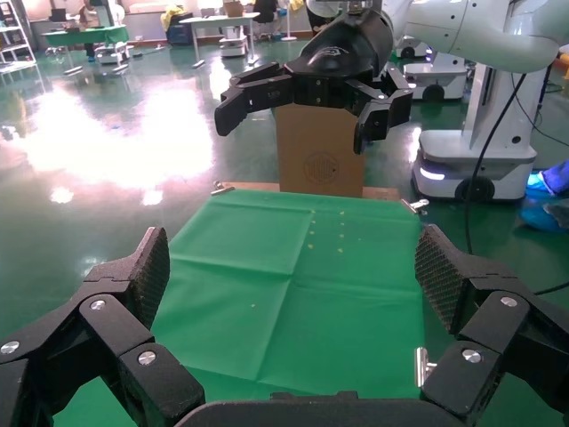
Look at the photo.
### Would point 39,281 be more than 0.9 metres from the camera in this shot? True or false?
True

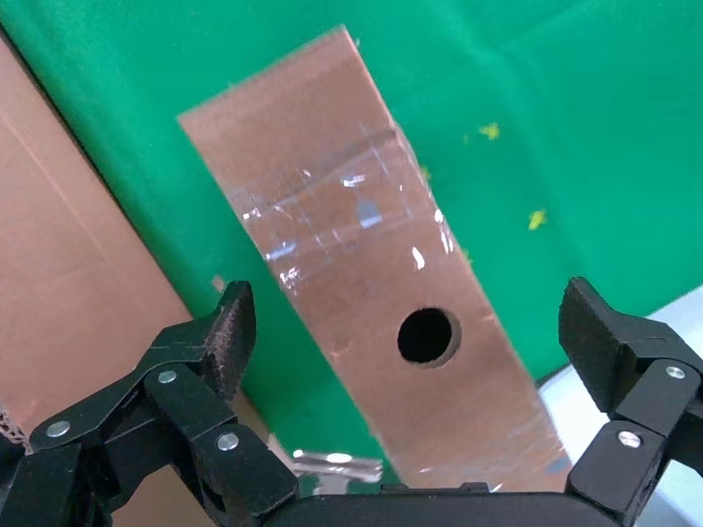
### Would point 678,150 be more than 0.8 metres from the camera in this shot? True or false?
False

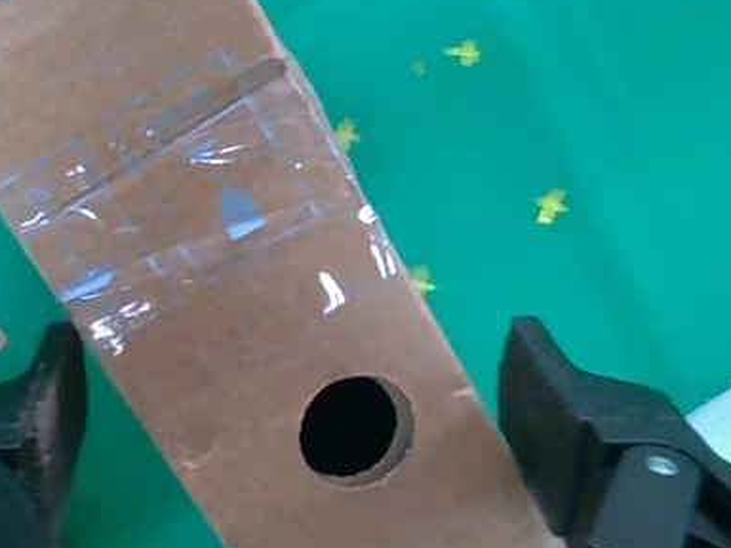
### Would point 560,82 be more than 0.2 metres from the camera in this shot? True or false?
True

